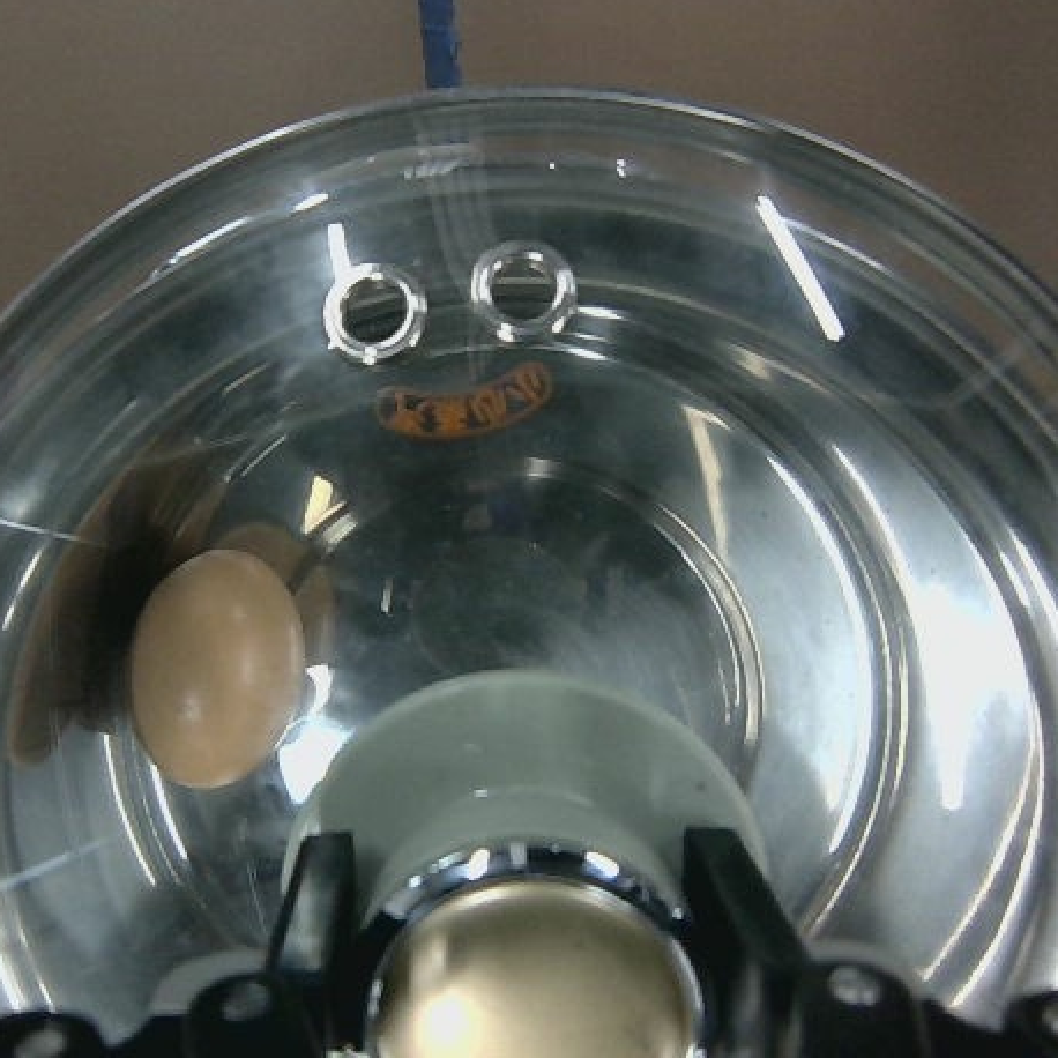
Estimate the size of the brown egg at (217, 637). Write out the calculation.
Physical size ~ 5.7 cm
Edge pixels: (217, 550), (217, 786)
Size in the image = 786 - 550 = 236 px
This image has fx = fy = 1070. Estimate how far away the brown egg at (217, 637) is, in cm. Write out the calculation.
Distance from the camera = focal length * physical size / size in the image = 1070 * 5.7 / 236 = 25.8 cm
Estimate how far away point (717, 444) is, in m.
0.26
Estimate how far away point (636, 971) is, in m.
0.12
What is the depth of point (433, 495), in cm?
27.5
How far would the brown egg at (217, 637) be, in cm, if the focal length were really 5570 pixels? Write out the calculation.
Distance from the camera = focal length * physical size / size in the image = 5570 * 5.7 / 236 = 134.5 cm
